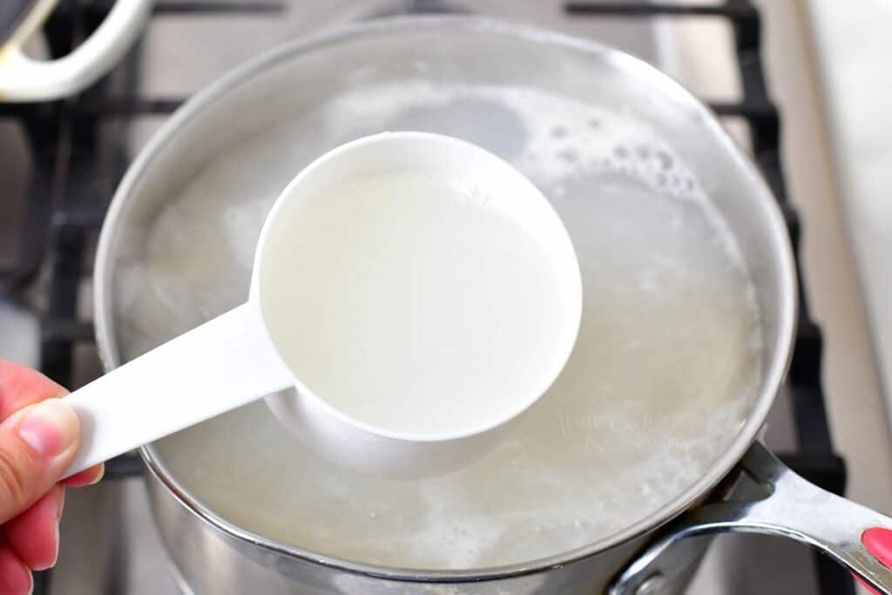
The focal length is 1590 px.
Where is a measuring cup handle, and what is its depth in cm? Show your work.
Pixel: (178, 385)
Edge pixels: (65, 473), (270, 341)
Span in the image = √((270 − 65)² + (473 − 341)²) = 244 px
Real span ≈ 6.0 cm
Distance = focal length × real span ÷ span in the image = 1590 × 6.0 ÷ 244 = 39.1 cm
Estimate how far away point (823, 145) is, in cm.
57.3
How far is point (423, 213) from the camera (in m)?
0.439
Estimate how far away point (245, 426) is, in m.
0.443
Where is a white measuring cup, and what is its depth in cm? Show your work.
Pixel: (261, 364)
Edge pixels: (69, 468), (564, 232)
Span in the image = √((564 − 69)² + (468 − 232)²) = 548 px
Real span ≈ 13.7 cm
Distance = focal length × real span ÷ span in the image = 1590 × 13.7 ÷ 548 = 39.8 cm
